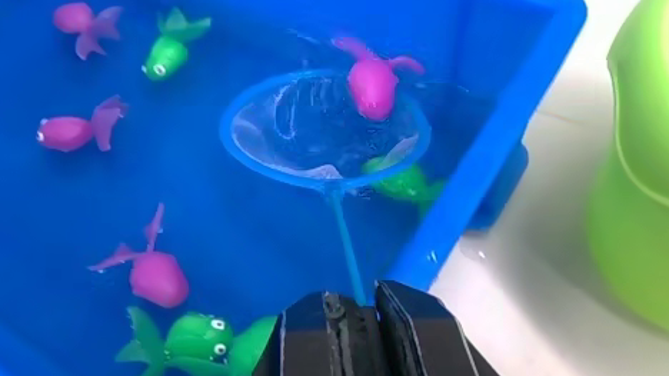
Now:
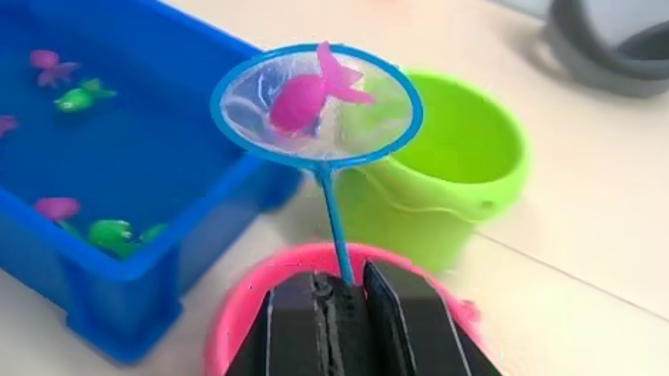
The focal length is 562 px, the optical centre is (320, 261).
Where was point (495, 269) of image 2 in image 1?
out of view
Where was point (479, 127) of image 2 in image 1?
out of view
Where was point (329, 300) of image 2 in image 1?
on the gripper
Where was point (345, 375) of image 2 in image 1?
on the gripper
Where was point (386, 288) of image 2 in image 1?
on the gripper
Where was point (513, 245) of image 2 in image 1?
out of view
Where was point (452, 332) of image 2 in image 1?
on the gripper
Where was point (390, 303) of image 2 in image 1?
on the gripper
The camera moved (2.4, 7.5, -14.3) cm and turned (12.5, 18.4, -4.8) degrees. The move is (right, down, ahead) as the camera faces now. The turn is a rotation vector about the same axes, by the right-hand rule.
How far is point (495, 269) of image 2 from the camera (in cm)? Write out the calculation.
Same point in image 1: out of view, so can't triangulate
Estimated depth ≈ 39.8 cm
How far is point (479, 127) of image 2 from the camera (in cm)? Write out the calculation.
Same point in image 1: out of view, so can't triangulate
Estimated depth ≈ 38.1 cm
